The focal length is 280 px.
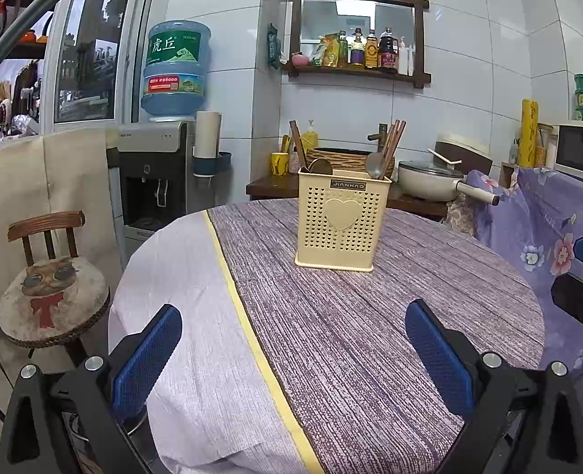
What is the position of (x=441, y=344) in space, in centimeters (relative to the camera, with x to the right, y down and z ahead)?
(5.0, 3.6, 7.7)

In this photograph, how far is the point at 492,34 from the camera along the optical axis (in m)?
0.91

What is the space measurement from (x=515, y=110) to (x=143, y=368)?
1804 mm

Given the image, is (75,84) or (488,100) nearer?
(75,84)

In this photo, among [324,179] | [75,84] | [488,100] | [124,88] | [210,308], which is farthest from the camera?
[488,100]

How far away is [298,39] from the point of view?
118.9cm

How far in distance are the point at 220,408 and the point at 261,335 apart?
0.11 meters

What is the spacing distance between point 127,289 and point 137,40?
1.13 meters

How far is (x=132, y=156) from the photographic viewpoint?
879mm

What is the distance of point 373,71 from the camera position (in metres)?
1.12

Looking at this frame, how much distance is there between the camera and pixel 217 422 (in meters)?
0.18

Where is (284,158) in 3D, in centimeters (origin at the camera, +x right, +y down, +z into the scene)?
(-3.5, -37.7, 129.9)

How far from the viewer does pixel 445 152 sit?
1.08 meters

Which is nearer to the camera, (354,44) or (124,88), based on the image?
(124,88)

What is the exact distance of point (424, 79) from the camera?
3.619 feet

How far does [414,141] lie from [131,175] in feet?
4.40

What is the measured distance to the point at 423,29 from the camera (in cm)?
101.2
